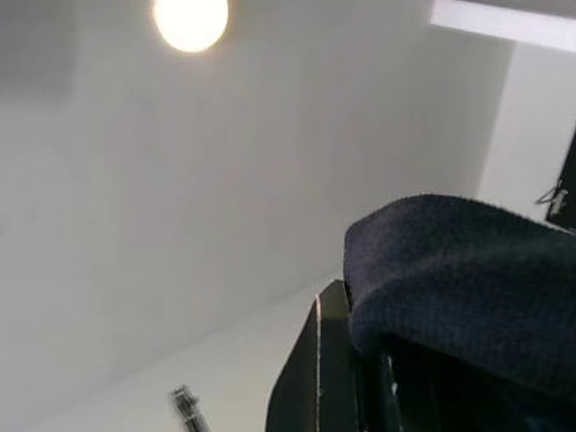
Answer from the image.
In this photo, of pixel (409, 206) and pixel (533, 295), the more distant one is pixel (409, 206).
Measured from the camera, pixel (556, 261) is 6.1cm away.
The distance between the camera and pixel (467, 425) comes out to 6.1cm.
